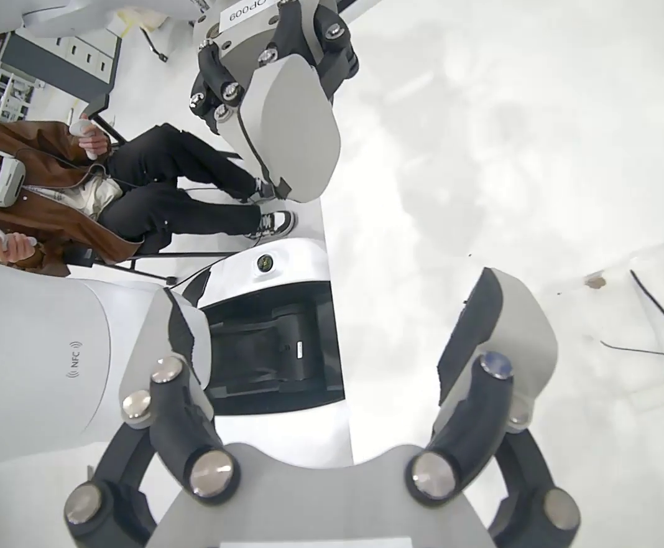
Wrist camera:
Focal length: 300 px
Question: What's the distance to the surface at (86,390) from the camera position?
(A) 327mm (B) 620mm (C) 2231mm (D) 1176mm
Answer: (A) 327mm

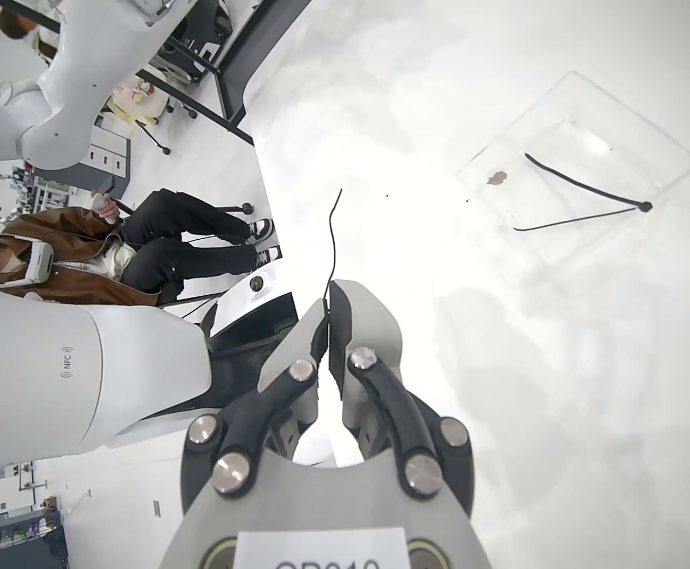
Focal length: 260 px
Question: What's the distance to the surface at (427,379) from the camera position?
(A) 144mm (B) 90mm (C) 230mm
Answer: (C) 230mm

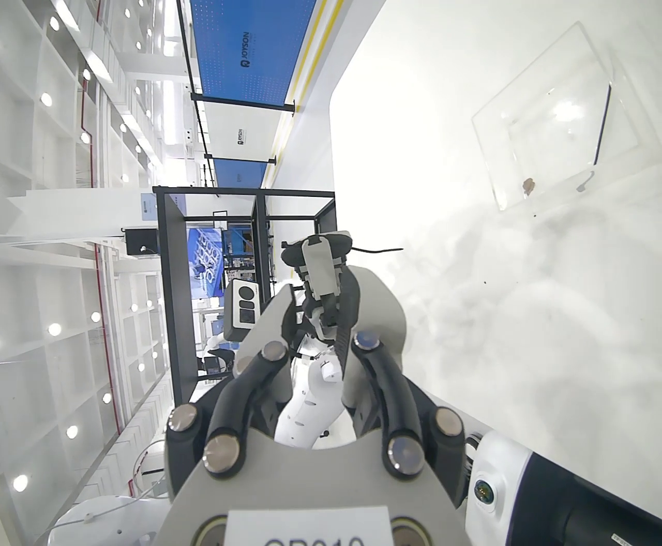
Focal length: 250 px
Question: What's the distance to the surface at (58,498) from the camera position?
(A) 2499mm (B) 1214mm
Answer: (A) 2499mm

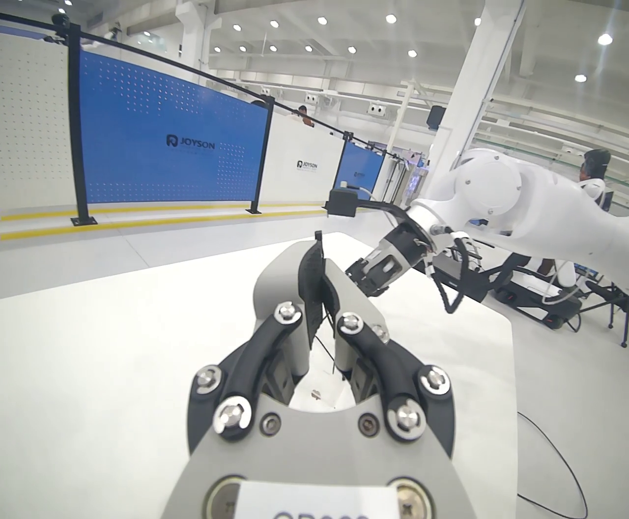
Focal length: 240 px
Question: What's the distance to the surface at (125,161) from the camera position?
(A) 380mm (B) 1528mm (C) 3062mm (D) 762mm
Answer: (B) 1528mm

